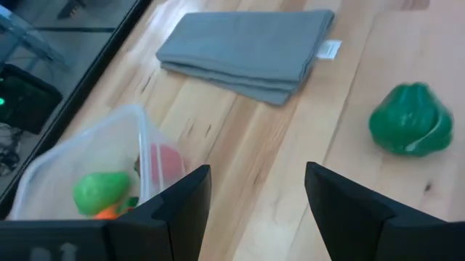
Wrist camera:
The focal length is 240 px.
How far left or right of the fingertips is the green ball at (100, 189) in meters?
0.163 left
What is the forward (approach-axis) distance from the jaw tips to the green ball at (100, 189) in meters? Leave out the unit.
0.130
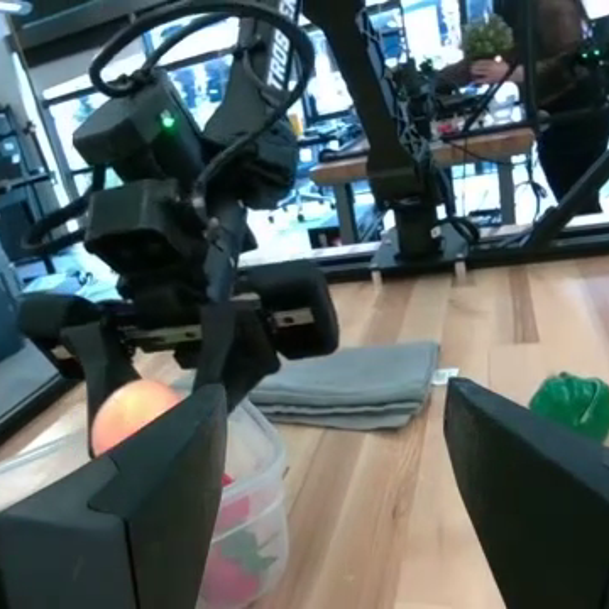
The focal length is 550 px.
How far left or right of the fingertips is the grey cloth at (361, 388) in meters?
0.056 right
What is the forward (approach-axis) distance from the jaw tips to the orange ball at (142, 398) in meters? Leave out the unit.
0.154
